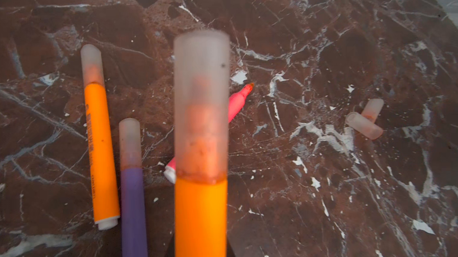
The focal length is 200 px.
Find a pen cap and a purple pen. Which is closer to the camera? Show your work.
Pen cap: at (93, 74), depth: about 15.9 cm
Purple pen: at (134, 247), depth: about 12.7 cm
Depths: 12.7 < 15.9
Answer: purple pen
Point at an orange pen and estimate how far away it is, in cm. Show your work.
Location: (103, 171)
Endpoints: (90, 44), (108, 228)
Span in the image = sqrt((108 - 90)^2 + (228 - 44)^2) = 185 px
True span: about 13.4 cm
Depth = focal length * true span / span in the image = 200 * 13.4 / 185 = 14.5 cm
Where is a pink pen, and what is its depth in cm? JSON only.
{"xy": [236, 102], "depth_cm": 18.7}
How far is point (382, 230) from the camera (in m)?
0.197
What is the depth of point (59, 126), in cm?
15.1
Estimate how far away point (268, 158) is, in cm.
19.1
